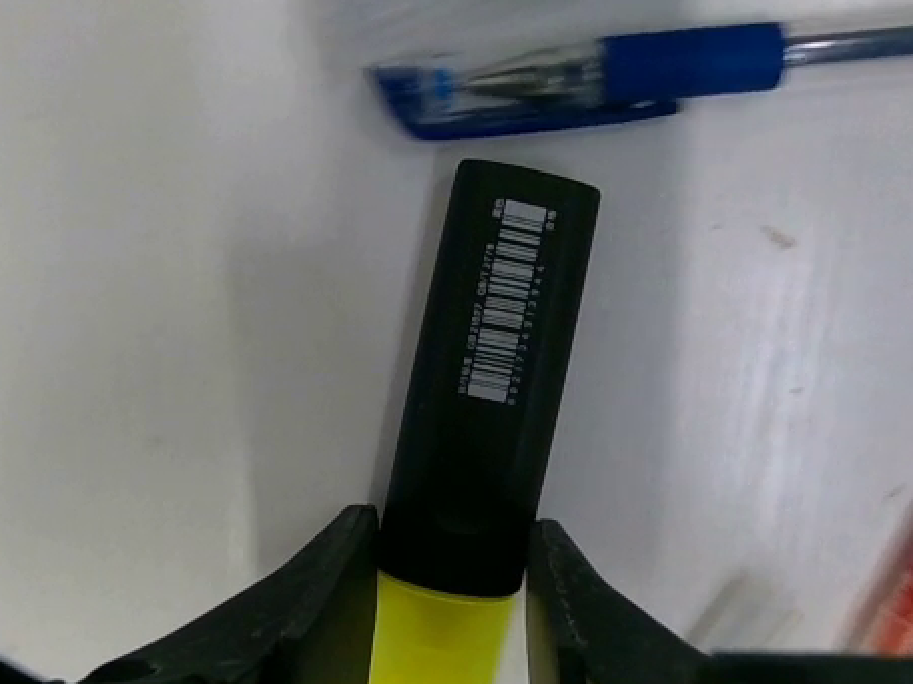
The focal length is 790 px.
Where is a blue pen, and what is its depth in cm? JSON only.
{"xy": [633, 77], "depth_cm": 12.5}
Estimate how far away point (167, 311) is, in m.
0.139
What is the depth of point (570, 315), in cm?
13.3
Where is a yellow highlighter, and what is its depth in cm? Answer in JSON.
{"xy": [498, 321], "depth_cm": 13.0}
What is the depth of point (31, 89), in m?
0.127
